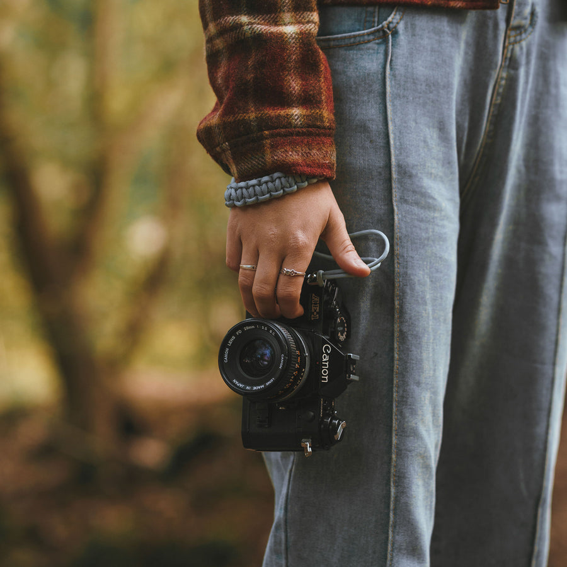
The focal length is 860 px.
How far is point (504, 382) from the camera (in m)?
0.79
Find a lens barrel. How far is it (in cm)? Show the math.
Location: (264, 360)
Edges: (220, 348), (308, 371)
Span in pixels = sqrt((308 - 220)^2 + (371 - 348)^2) = 91 px
Real span ≈ 7.0 cm
Distance from the camera = focal length * real span / span in pixels = 860 * 7.0 / 91 = 66.2 cm
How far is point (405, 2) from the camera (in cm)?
67.0
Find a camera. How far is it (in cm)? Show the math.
Location: (292, 373)
Edges: (271, 450), (315, 278)
Span in pixels = sqrt((315 - 271)^2 + (450 - 278)^2) = 178 px
Real span ≈ 13.7 cm
Distance from the camera = focal length * real span / span in pixels = 860 * 13.7 / 178 = 66.2 cm
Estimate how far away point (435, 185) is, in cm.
68.9
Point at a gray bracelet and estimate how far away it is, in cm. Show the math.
Location: (264, 189)
Edges: (224, 196), (319, 177)
Span in pixels = sqrt((319 - 224)^2 + (196 - 177)^2) = 97 px
Real span ≈ 7.2 cm
Distance from the camera = focal length * real span / span in pixels = 860 * 7.2 / 97 = 63.8 cm
